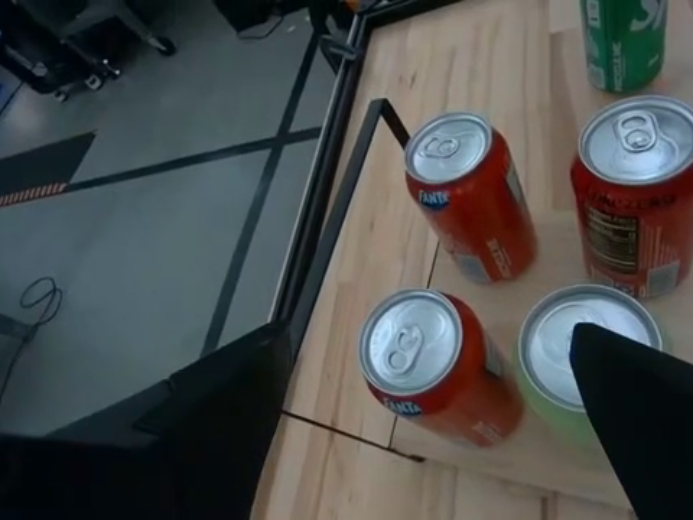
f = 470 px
Which one is deeper in the image, the spot at (x=316, y=55) or the spot at (x=262, y=301)?
the spot at (x=316, y=55)
How far is the spot at (x=296, y=390) from where the picture was taken in cm?
44 cm
For the log: distance between the spot at (x=529, y=109) and the spot at (x=262, y=301) in cm?
135 cm
For this image, is the camera closer to the spot at (x=529, y=109) or not, when compared with the spot at (x=33, y=386)?
yep
Which has more distance from the camera: the spot at (x=269, y=161) or the spot at (x=277, y=35)?
the spot at (x=277, y=35)
